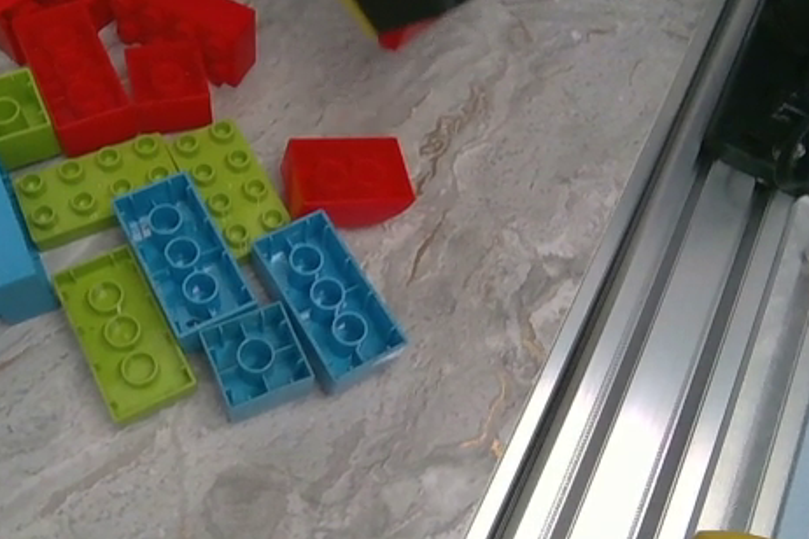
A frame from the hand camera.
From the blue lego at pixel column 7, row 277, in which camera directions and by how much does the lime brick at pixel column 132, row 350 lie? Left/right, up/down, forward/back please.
right 39 mm, then down 26 mm, then forward 16 mm
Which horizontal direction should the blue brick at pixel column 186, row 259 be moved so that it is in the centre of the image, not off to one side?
right
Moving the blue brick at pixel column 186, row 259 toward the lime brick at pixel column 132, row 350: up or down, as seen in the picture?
down
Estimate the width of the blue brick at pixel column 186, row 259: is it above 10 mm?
yes
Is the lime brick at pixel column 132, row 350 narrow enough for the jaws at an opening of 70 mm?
yes
